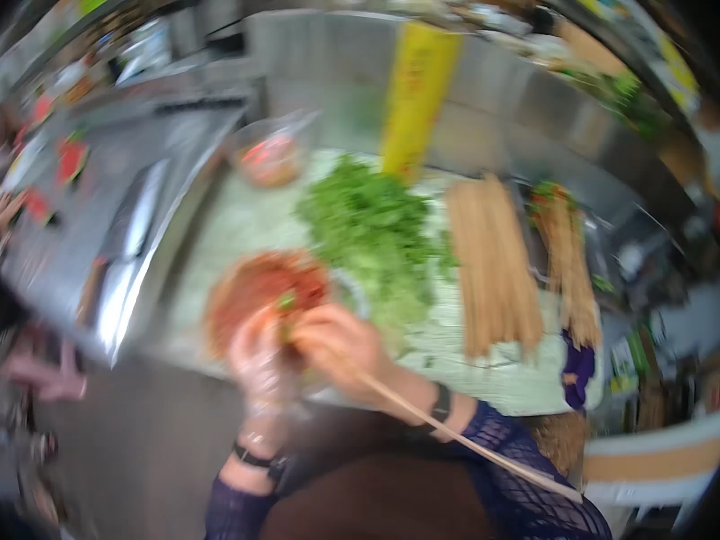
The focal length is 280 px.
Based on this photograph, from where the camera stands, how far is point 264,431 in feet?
0.883

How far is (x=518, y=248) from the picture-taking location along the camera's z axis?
52.1 cm

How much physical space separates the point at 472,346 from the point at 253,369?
0.355m

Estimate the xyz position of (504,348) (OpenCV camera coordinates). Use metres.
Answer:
(0.266, 0.143, 0.441)

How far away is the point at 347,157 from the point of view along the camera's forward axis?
55.3cm

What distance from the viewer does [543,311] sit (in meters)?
0.469

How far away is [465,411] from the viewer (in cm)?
28.7

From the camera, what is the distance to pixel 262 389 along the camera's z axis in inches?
10.58

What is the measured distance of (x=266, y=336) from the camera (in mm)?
278

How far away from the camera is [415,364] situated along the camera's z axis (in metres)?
0.416

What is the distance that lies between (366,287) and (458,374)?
8.51 inches

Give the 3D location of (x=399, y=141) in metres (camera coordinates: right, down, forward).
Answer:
(0.077, -0.241, 0.476)

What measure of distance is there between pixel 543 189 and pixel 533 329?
14.29 inches

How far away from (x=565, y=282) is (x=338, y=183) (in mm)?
508

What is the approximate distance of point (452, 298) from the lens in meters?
0.476

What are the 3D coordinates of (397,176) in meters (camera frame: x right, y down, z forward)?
(0.075, -0.183, 0.515)

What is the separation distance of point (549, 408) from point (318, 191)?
63.8 centimetres
